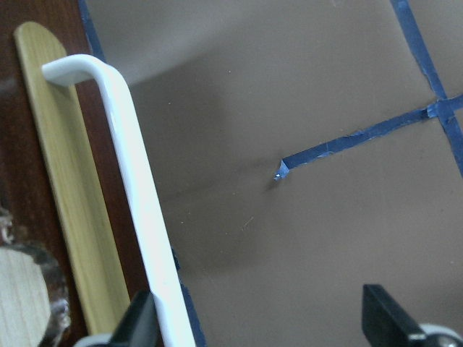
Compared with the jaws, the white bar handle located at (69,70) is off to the left.
